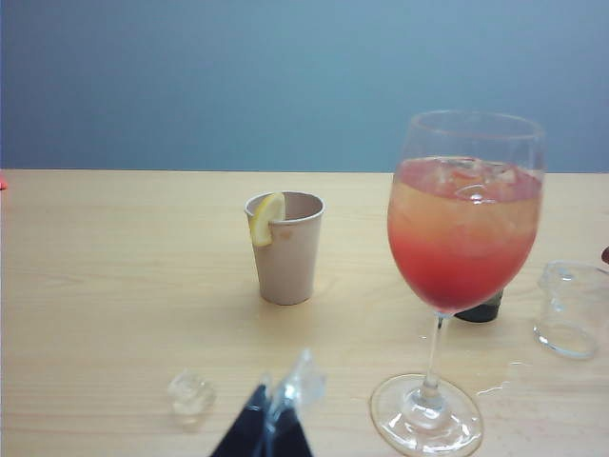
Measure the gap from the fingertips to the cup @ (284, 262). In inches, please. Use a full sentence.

The separation between the fingertips and the cup @ (284, 262) measures 11.7 in.

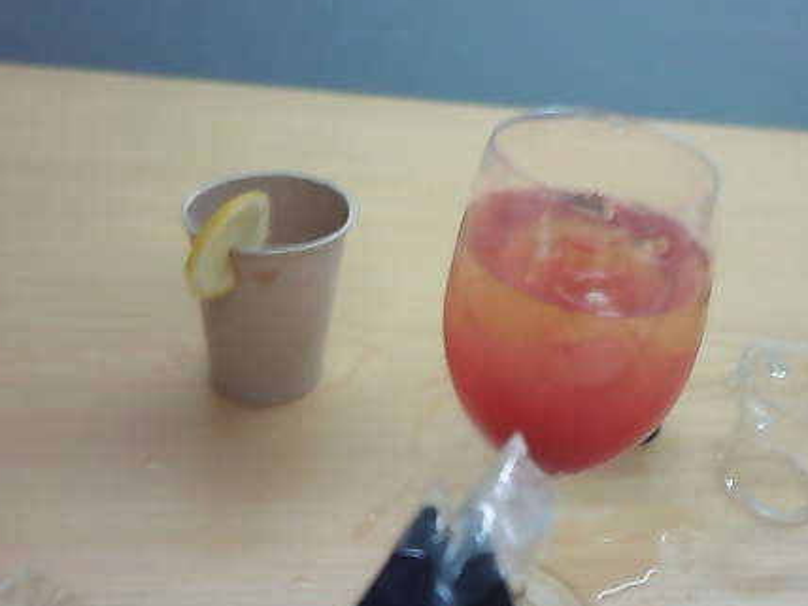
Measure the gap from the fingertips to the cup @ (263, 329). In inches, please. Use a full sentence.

The separation between the fingertips and the cup @ (263, 329) measures 12.4 in.

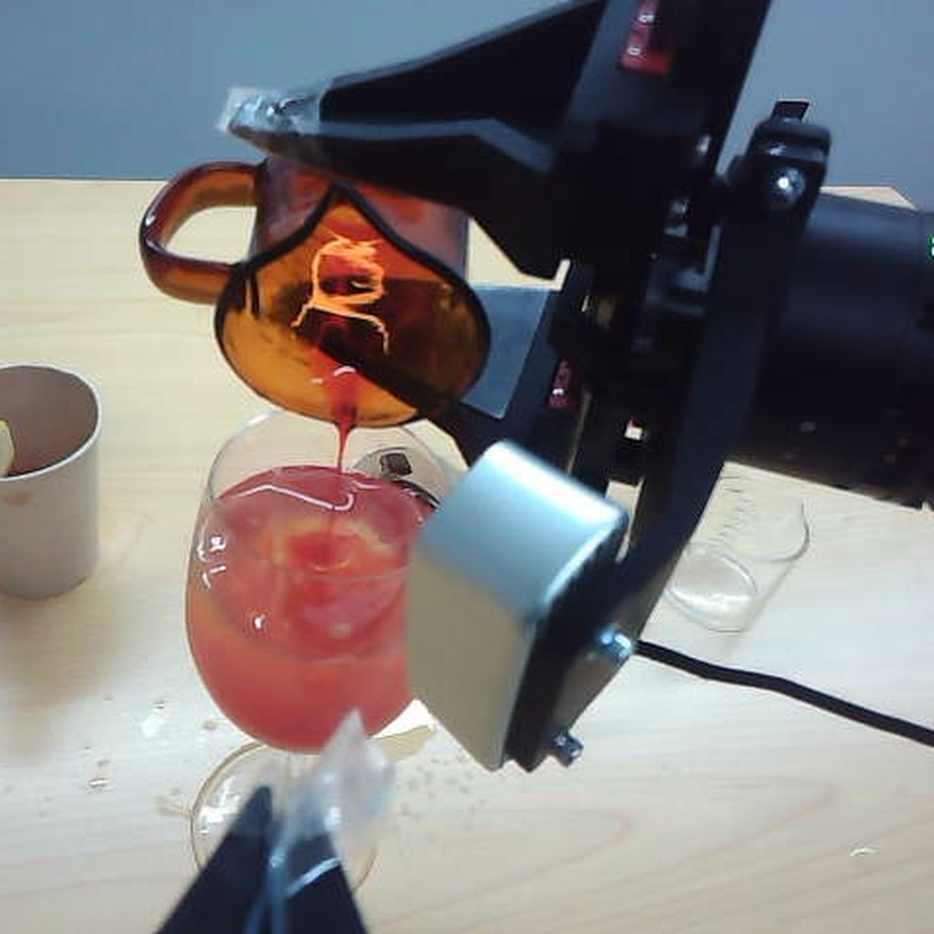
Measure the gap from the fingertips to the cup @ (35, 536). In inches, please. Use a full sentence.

The separation between the fingertips and the cup @ (35, 536) measures 12.9 in.

